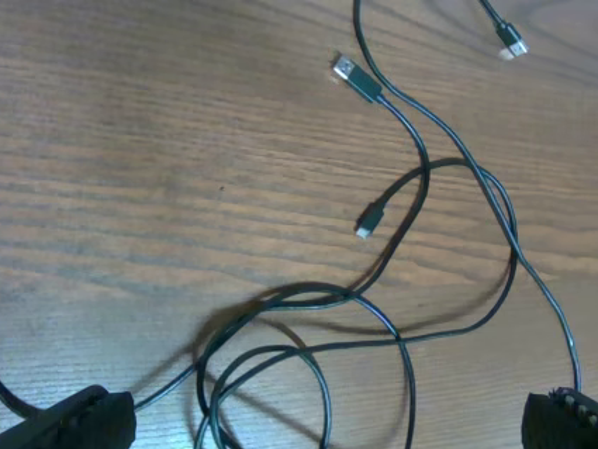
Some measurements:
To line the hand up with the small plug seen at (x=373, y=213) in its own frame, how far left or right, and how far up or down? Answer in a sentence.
Move the gripper 0.033 m to the right and 0.056 m down.

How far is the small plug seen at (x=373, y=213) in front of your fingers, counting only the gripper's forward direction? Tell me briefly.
The small plug seen at (x=373, y=213): 0.261 m.

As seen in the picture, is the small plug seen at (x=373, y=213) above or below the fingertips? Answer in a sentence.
The small plug seen at (x=373, y=213) appears above the fingertips in the picture.

